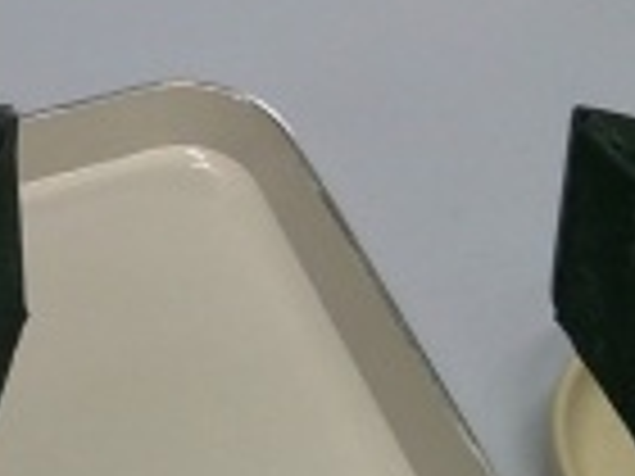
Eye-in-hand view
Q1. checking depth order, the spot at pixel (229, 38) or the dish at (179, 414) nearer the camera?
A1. dish at (179, 414)

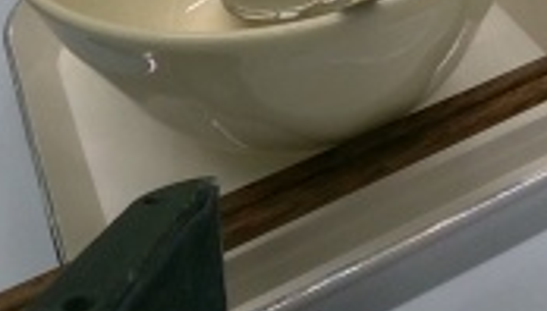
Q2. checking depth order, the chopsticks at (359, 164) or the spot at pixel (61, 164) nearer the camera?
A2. chopsticks at (359, 164)

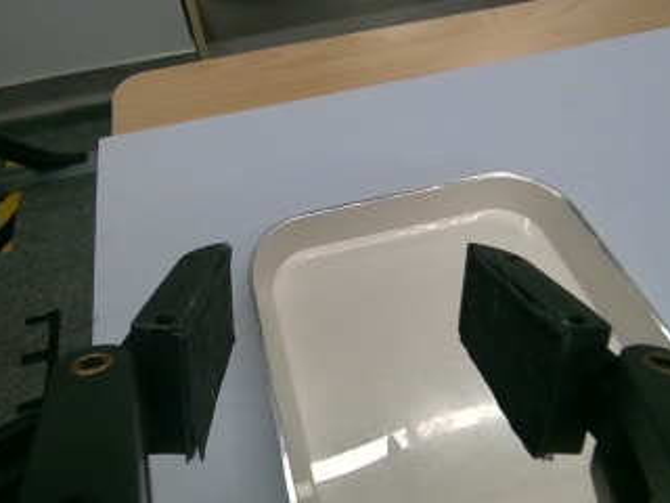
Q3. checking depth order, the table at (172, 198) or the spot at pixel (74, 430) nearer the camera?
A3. spot at pixel (74, 430)

